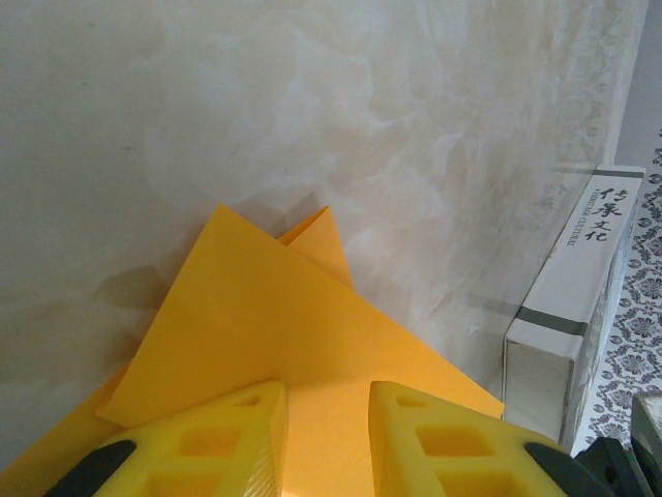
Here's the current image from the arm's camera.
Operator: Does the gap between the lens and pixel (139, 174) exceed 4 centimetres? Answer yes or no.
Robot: yes
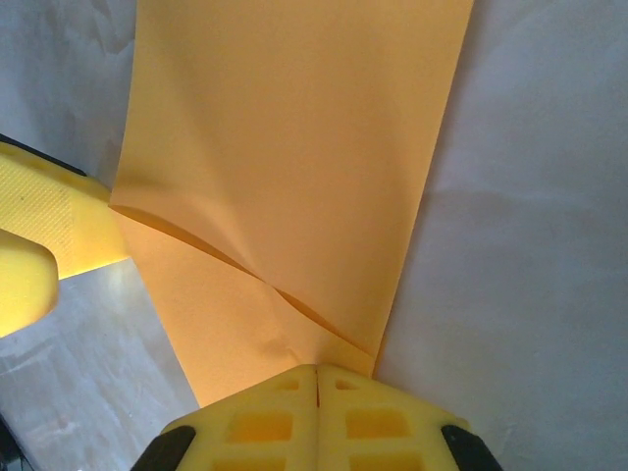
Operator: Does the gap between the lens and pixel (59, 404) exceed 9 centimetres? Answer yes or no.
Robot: yes
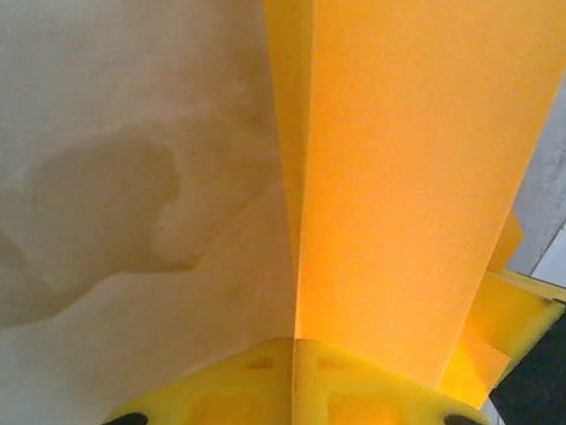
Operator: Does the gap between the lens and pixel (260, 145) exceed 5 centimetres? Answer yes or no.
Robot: yes
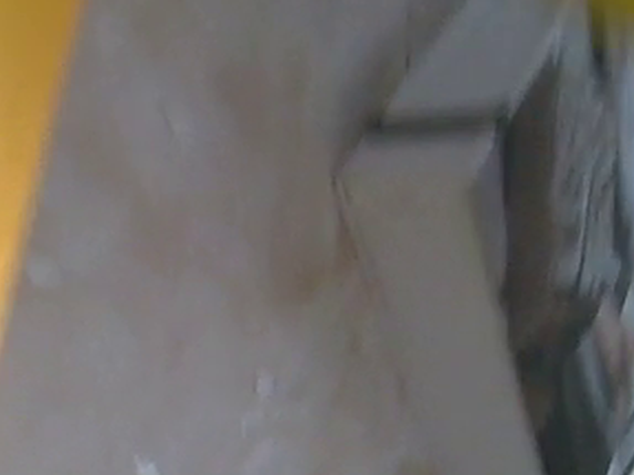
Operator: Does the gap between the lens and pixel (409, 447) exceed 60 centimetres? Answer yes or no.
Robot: no
